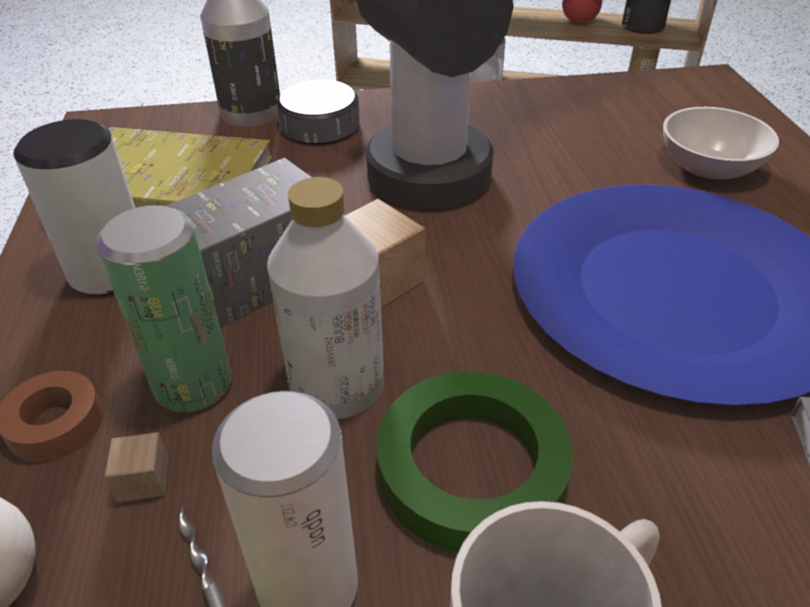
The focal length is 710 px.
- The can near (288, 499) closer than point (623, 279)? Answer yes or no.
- yes
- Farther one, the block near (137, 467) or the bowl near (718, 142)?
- the bowl
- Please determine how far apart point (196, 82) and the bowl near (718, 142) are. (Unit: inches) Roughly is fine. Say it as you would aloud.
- seventy-six inches
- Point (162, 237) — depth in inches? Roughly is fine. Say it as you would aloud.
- fifteen inches
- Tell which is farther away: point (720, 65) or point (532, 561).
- point (720, 65)
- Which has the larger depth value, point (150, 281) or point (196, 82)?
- point (196, 82)
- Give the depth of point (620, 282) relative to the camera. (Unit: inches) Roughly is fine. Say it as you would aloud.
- twenty-two inches
